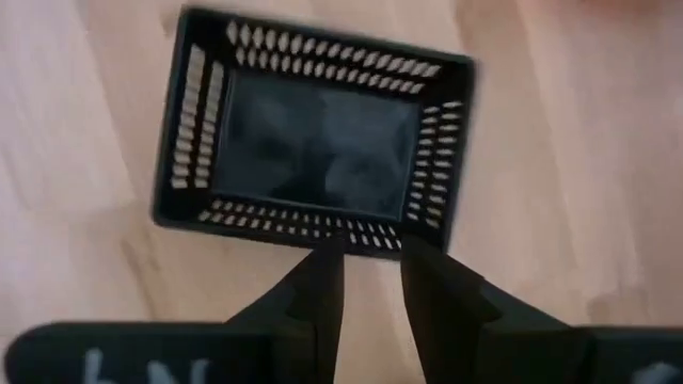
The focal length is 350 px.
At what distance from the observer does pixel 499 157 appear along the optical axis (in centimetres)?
23.5

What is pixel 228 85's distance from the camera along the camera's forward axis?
0.730 feet

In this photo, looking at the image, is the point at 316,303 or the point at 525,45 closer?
the point at 316,303

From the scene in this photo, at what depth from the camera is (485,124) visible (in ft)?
0.765

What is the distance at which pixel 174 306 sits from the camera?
0.227m

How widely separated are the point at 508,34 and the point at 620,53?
79 mm

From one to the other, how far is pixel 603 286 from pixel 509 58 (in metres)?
0.172

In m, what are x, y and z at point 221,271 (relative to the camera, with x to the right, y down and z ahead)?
(-0.079, 0.052, 0.227)

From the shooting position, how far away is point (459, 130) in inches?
7.27

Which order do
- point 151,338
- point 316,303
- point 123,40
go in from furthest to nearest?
point 123,40 > point 316,303 > point 151,338

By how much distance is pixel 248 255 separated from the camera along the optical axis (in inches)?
8.94

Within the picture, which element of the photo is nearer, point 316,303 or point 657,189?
point 316,303

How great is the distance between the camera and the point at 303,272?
7.7cm

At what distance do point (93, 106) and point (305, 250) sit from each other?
0.537ft

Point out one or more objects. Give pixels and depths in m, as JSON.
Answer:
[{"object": "black basket", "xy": [315, 149], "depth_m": 0.228}]

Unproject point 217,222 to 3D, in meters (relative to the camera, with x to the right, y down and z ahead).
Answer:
(-0.067, 0.016, 0.186)

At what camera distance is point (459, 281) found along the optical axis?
0.240 ft

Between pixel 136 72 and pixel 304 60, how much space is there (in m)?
0.110
